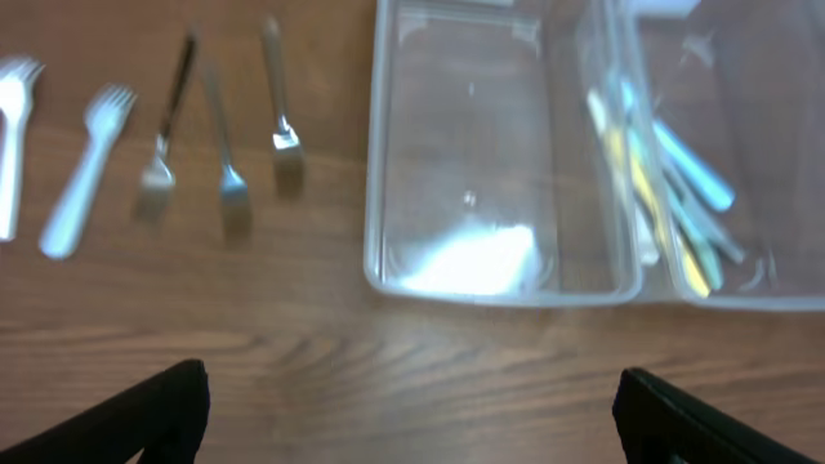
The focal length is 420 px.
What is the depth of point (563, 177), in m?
0.397
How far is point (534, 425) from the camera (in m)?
0.335
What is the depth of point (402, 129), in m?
0.393
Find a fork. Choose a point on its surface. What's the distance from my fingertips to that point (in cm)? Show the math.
Where the fingertips would meet: at (409, 381), depth: about 9.5 cm
Fork: at (110, 107), depth: about 36.5 cm
Ahead = object depth - fingertip depth = 36.5 - 9.5 = 27.0 cm
Right of the fingertips: about -26.7 cm
Down from the fingertips: about -14.4 cm
Total distance = sqrt(ahead^2 + right^2 + down^2) = sqrt(27.0^2 + (-26.7)^2 + (-14.4)^2) = 40.6 cm
